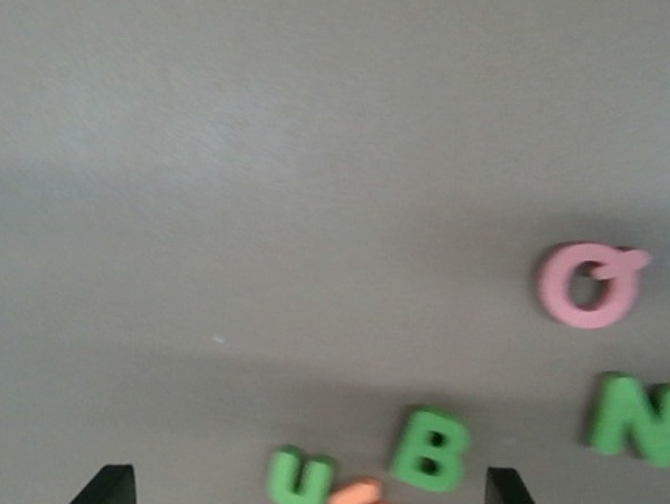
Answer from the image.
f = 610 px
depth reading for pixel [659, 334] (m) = 0.23
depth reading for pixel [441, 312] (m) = 0.24
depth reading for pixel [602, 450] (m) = 0.23
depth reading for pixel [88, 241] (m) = 0.26
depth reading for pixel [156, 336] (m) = 0.26
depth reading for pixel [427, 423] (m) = 0.24
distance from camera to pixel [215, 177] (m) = 0.25
